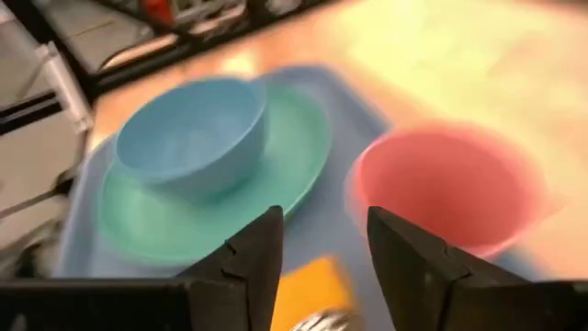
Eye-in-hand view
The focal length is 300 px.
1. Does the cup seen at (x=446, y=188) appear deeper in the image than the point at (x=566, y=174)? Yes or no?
no
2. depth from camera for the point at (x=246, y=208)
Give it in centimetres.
Maybe 28.7 cm.
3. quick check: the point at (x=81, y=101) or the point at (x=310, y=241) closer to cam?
It looks like the point at (x=310, y=241) is nearer.
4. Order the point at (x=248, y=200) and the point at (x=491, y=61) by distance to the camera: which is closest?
The point at (x=248, y=200) is in front.
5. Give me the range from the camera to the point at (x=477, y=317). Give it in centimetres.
Maybe 5.1 cm.
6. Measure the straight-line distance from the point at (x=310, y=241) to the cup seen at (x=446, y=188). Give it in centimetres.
About 12.4 cm apart.
